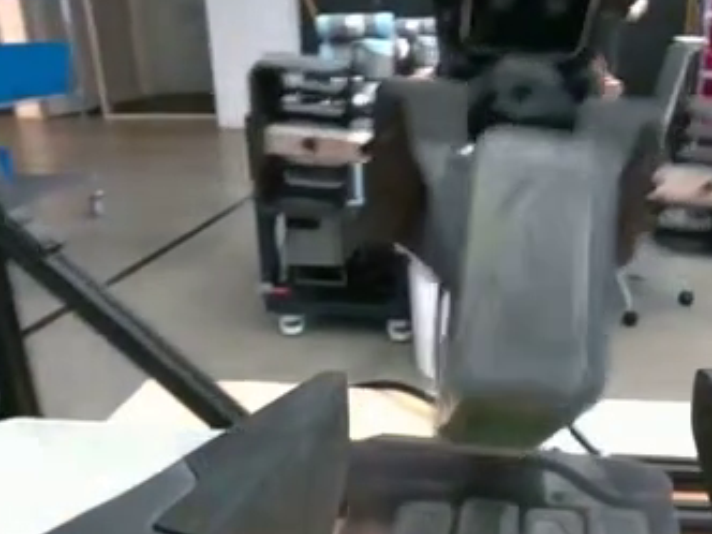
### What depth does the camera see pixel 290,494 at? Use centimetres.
Approximately 8.1cm.

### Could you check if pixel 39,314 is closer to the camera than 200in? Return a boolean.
True

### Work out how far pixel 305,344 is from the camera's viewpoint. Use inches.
Depth: 104.8in.

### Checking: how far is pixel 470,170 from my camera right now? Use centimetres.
Its depth is about 14.6cm.

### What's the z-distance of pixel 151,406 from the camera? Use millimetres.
Close to 662mm.

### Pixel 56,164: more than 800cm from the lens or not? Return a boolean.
False

